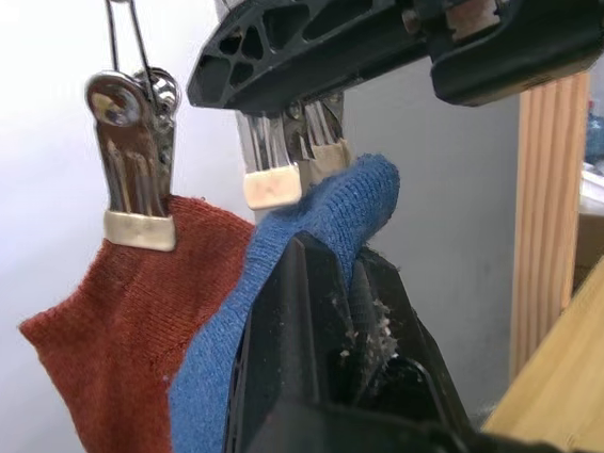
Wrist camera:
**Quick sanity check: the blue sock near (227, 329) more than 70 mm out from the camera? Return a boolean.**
True

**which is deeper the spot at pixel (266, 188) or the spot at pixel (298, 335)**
The spot at pixel (266, 188).

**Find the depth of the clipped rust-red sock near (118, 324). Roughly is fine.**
Approx. 129 mm.

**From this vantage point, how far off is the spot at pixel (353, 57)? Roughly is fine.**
Approx. 88 mm.

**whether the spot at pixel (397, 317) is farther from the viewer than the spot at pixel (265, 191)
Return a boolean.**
False

